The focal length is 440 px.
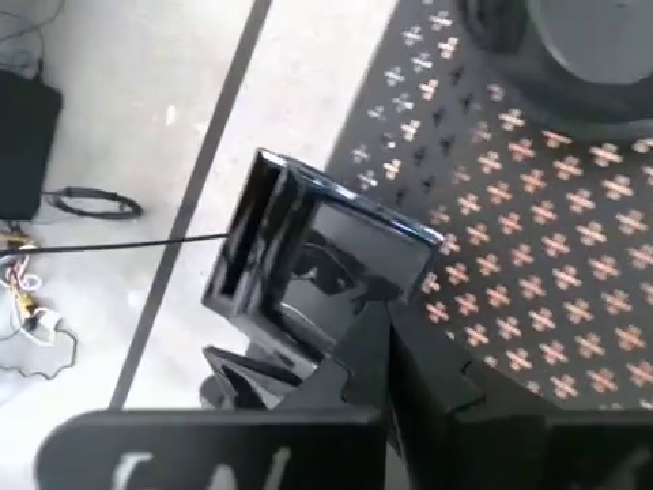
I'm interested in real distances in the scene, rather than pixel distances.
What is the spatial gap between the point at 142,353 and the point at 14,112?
1.091 meters

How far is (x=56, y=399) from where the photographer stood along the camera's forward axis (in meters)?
1.941

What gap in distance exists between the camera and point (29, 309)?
2.017 metres

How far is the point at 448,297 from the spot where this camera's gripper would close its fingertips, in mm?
56

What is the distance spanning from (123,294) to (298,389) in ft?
6.021

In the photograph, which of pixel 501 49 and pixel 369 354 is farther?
pixel 501 49

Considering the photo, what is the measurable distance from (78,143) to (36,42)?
56.3 cm

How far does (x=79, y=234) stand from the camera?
1848 millimetres

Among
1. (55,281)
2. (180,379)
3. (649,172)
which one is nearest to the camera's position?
(649,172)

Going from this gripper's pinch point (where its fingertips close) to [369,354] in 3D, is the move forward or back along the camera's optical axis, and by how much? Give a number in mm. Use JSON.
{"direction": "back", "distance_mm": 33}

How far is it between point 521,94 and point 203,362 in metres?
1.536

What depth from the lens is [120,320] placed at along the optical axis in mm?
1730

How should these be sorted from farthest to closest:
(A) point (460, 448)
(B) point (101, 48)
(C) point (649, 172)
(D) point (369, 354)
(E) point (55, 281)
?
(E) point (55, 281) → (B) point (101, 48) → (C) point (649, 172) → (D) point (369, 354) → (A) point (460, 448)

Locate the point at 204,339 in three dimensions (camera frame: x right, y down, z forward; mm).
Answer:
(-412, 322, 1515)

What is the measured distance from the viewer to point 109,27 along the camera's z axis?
176.3 cm

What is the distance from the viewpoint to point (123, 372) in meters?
1.721

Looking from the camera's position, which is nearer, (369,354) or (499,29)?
(369,354)

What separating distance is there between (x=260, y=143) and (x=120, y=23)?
85.5 cm

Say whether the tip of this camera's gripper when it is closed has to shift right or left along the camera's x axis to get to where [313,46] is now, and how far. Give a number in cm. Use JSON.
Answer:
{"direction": "left", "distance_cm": 5.3}

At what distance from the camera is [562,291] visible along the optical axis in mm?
139

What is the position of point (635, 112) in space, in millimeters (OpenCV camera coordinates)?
(83, -36, 114)

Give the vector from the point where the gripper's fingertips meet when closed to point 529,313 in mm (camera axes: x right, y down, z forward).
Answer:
(52, 3, 35)

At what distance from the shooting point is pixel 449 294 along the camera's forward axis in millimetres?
157

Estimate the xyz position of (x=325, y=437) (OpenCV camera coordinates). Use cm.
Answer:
(0.0, 1.5, 3.4)

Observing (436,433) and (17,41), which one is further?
(17,41)

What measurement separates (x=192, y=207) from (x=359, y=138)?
145.5cm

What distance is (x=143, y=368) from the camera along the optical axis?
1.665 metres
